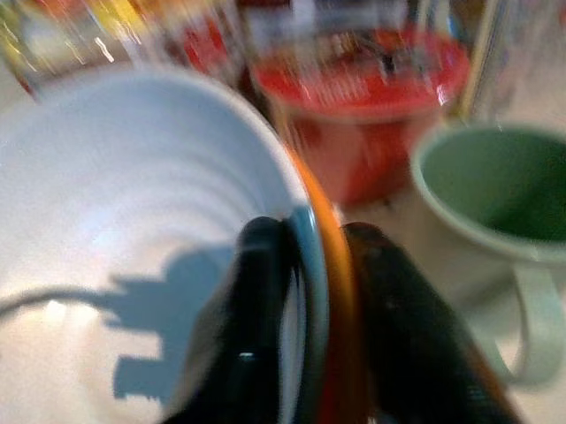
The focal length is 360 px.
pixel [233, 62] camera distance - 25.7 centimeters.
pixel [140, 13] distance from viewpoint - 22.2 centimeters.
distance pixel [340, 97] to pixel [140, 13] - 13.8 centimeters.
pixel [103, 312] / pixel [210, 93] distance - 10.6 centimeters.
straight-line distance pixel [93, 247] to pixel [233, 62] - 16.4 centimeters.
